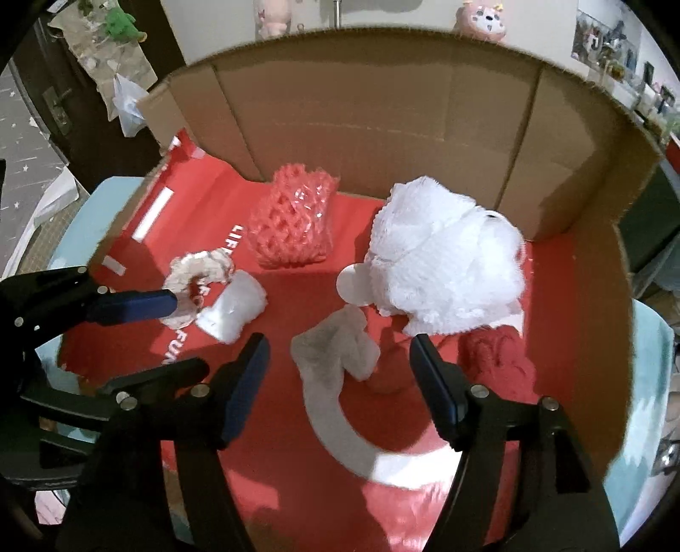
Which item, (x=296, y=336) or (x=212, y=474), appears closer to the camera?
(x=212, y=474)

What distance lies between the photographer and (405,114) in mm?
132

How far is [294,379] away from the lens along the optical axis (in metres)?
0.149

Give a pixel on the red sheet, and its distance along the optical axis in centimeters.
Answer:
(276, 425), 13.6 centimeters

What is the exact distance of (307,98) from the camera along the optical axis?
14.4cm

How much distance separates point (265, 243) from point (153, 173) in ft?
0.483

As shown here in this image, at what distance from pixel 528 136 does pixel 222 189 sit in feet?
0.827

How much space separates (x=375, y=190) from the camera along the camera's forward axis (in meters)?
0.200

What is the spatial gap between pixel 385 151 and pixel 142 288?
8.76 inches

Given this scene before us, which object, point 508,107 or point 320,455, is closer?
point 508,107

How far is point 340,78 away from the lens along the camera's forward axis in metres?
0.125

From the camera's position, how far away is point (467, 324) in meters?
0.119

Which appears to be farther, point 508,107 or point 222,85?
point 222,85

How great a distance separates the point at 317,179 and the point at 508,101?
124 mm

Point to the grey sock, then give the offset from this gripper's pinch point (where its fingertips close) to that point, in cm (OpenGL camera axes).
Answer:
[335,353], offset (-0.2, -0.8, -0.8)

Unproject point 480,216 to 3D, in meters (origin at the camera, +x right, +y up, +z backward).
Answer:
(0.067, 0.026, -0.108)

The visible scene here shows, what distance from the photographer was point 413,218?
0.121 m

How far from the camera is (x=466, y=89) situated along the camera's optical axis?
10.2 centimetres

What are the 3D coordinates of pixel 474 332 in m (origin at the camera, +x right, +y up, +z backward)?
(0.081, -0.036, -0.137)
